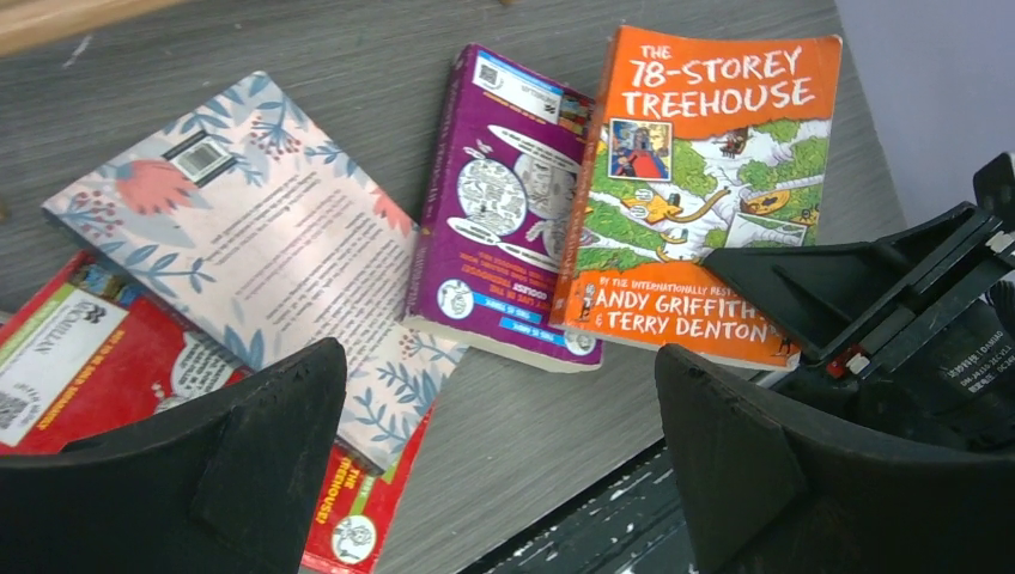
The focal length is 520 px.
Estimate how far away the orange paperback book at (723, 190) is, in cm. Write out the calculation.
Physical size ~ 13.6 cm
Endpoints: (582, 170), (819, 205)
Apparent size = sqrt((819 - 582)**2 + (205 - 170)**2) = 240 px
Distance from the camera = focal length * physical size / apparent size = 520 * 13.6 / 240 = 29.5 cm
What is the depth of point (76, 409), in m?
0.219
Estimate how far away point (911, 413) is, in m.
0.345
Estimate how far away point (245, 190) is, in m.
0.268
